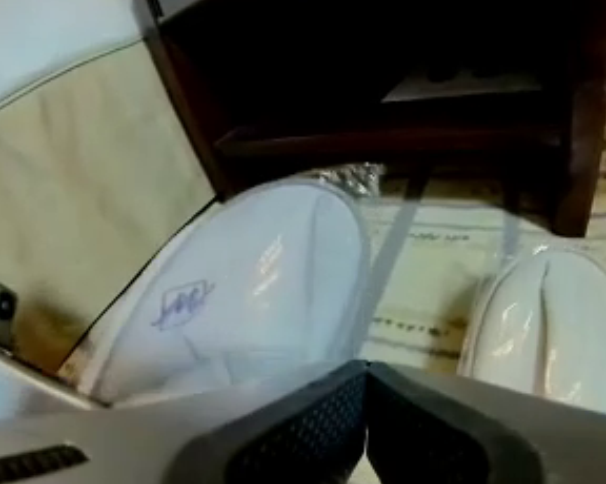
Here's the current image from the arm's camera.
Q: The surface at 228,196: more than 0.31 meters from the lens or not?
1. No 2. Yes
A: 2.
